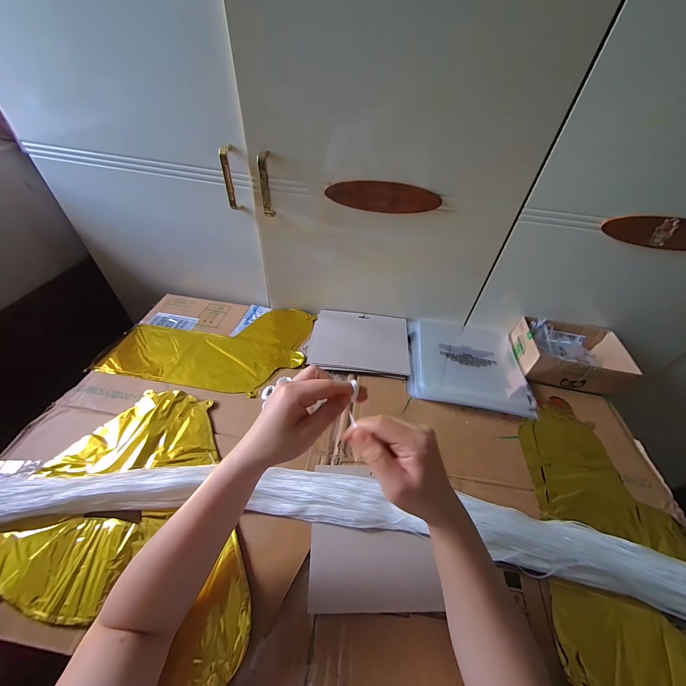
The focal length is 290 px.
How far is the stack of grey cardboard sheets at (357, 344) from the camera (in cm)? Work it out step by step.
Opposite edges: (305, 344), (409, 356)
Real span ≈ 22.2 cm
Span in pixels = √((409 - 305)² + (356 - 344)²) = 105 px
Depth = focal length · real span / span in pixels = 290 · 22.2 / 105 = 61.3 cm
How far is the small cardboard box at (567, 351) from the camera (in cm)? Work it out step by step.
Opposite edges: (511, 346), (639, 368)
Real span ≈ 26.2 cm
Span in pixels = √((639 - 511)² + (368 - 346)²) = 130 px
Depth = focal length · real span / span in pixels = 290 · 26.2 / 130 = 58.4 cm
